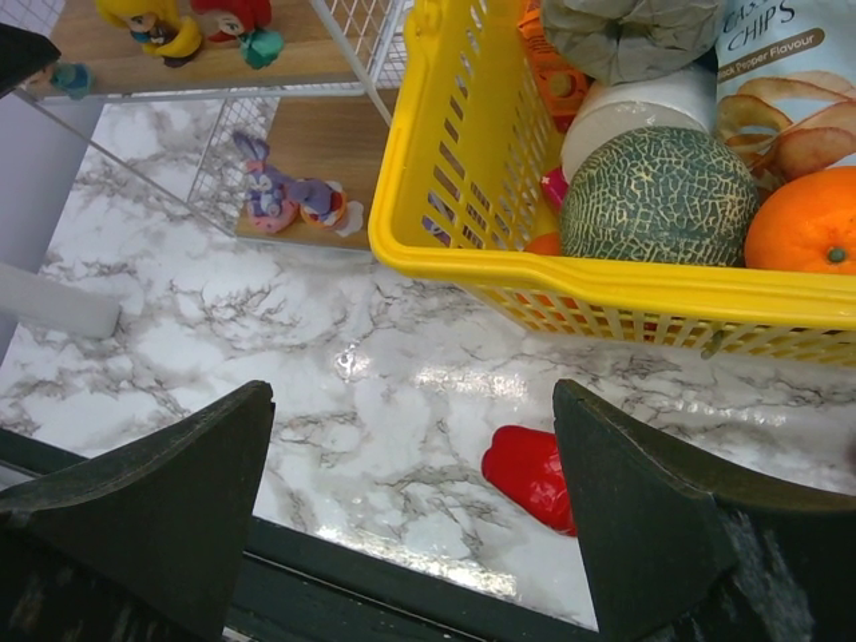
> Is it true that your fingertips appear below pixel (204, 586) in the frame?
Nope.
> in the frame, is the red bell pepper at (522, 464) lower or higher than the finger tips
The red bell pepper at (522, 464) is lower in the frame.
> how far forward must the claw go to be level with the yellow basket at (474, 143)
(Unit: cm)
Still 22.5 centimeters.
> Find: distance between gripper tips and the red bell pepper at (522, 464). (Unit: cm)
It measures 25.4 centimeters.
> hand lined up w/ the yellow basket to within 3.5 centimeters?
nope
